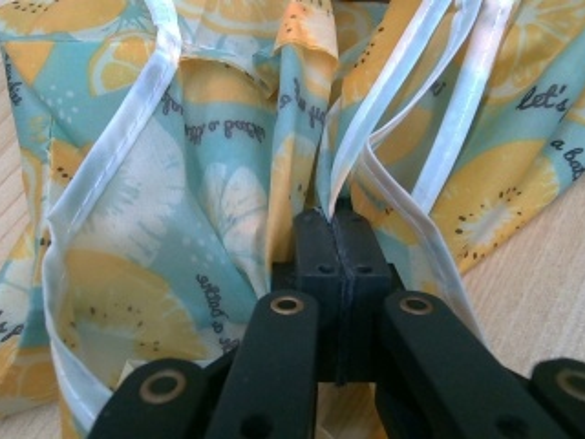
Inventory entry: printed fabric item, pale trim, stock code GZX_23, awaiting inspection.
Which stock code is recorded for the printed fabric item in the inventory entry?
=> GZX_23
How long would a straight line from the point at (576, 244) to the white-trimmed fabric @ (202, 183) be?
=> 10.5 centimetres
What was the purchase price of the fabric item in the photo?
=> The photo cannot show its price.
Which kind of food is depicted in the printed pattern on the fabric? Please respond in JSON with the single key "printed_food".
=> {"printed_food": "fruit"}
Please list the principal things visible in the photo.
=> Patterned fabric with pale trim, a black gripper, a light wood-like surface
